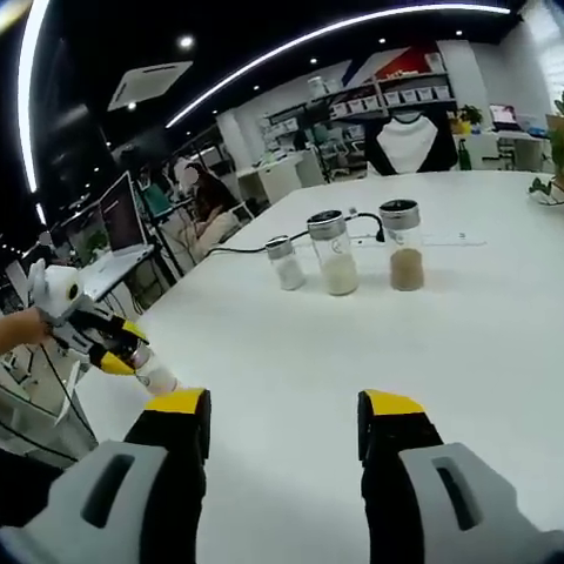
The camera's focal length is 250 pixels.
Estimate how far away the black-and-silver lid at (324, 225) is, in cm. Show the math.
Real span: about 5.2 cm
Endpoints: (308, 230), (344, 221)
Span in the image = sqrt((344 - 308)^2 + (230 - 221)^2) = 37 px
Distance = focal length * real span / span in the image = 250 * 5.2 / 37 = 35.1 cm
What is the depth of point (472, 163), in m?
1.782
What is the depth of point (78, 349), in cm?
23.1
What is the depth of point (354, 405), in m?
0.221
